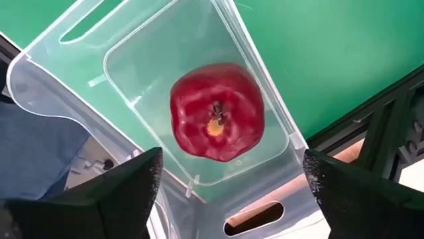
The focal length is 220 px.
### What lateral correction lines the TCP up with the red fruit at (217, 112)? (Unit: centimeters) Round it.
1 cm left

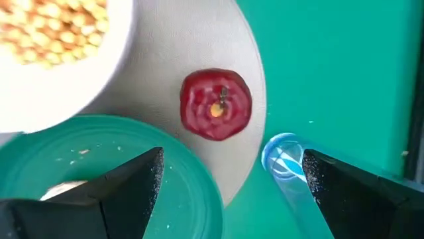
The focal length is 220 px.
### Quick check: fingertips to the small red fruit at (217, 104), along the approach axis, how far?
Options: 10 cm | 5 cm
5 cm

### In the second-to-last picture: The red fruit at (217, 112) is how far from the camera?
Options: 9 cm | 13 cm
13 cm

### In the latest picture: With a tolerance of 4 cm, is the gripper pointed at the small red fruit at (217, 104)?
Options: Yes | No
Yes

